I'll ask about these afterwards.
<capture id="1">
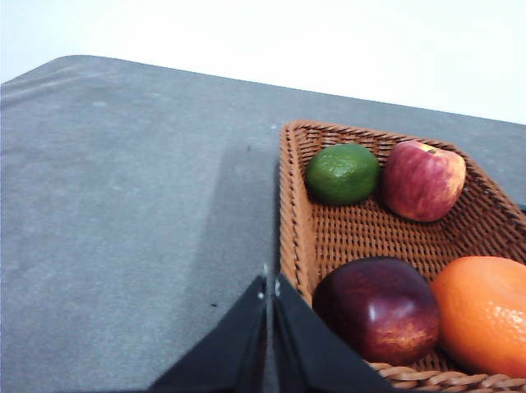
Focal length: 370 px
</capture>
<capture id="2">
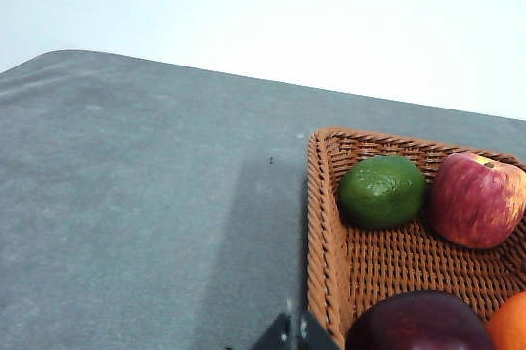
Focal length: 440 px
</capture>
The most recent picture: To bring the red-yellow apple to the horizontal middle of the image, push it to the left.
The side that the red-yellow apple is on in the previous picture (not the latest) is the right.
